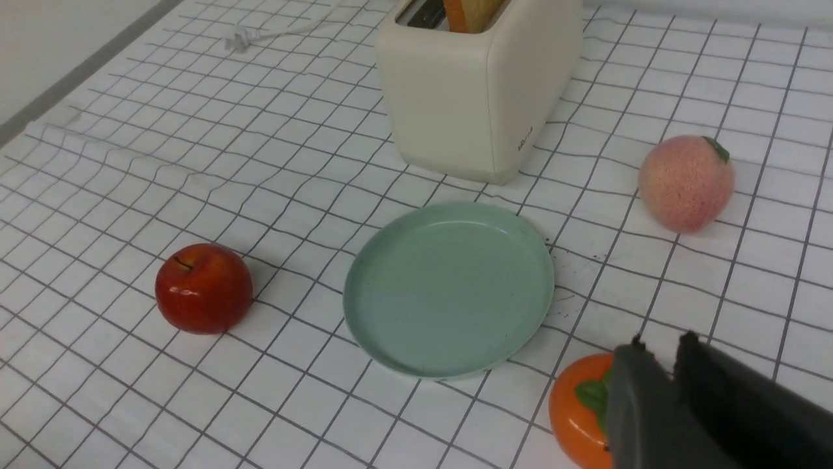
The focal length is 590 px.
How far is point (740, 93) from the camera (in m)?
0.62
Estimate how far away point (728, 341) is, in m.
0.45
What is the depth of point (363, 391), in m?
0.49
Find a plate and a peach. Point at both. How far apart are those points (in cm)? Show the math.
Plate: at (450, 285), depth ≈ 53.2 cm
Peach: at (686, 173), depth ≈ 46.9 cm
Gap in the image plane ≈ 20.7 cm
Depth gap = 53.2 − 46.9 = 6.3 cm
Total distance = √(gap in the image plane² + depth gap²) = √(20.7² + 6.3²) = 21.6 cm
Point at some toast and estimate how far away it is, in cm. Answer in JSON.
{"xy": [472, 23], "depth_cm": 49.5}
